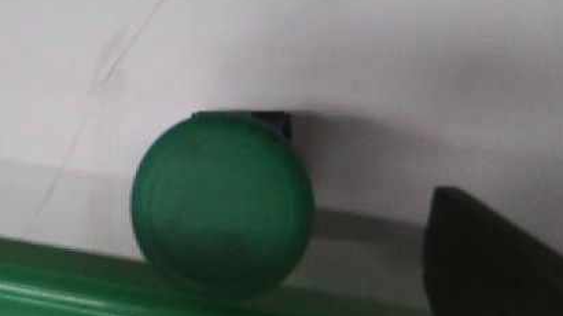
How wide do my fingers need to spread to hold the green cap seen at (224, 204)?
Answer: about 39 mm
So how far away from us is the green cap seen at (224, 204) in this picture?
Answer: about 142 mm
